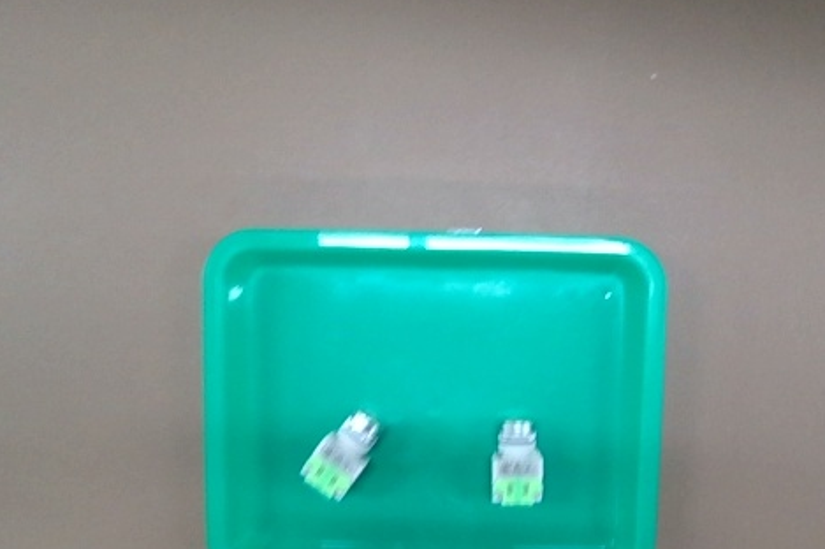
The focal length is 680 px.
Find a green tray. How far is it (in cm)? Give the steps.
Position in the image: (445, 335)
Endpoints: (204, 407), (660, 417)
Size in pixels = √((660 − 204)² + (417 − 407)²) = 456 px
Real size ≈ 32.9 cm
Distance from the camera = focal length × real size / size in pixels = 680 × 32.9 / 456 = 49.1 cm
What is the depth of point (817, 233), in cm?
51.0
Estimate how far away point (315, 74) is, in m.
0.496
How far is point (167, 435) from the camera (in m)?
0.521
